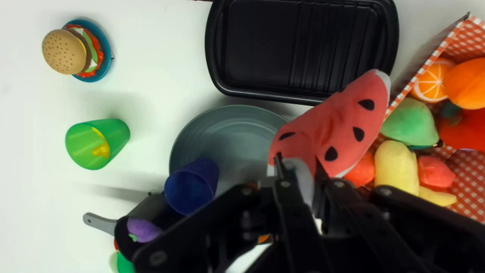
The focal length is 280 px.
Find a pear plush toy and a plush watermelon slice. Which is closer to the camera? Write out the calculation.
Pear plush toy: pixel (411, 121), depth ~ 35.1 cm
Plush watermelon slice: pixel (352, 121), depth ~ 17.4 cm
Depths: 17.4 < 35.1
Closer: plush watermelon slice
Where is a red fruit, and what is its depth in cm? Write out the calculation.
Position in the image: (464, 131)
Edges: (460, 111), (460, 148)
Apparent span = 148 - 111 = 37 px
Physical span ~ 4.7 cm
Depth = focal length * physical span / apparent span = 280 * 4.7 / 37 = 35.6 cm
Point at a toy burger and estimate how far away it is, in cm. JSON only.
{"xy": [65, 52], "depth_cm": 41.3}
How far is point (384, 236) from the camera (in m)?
0.09
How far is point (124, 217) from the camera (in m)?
0.47
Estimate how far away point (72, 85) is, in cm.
50.3
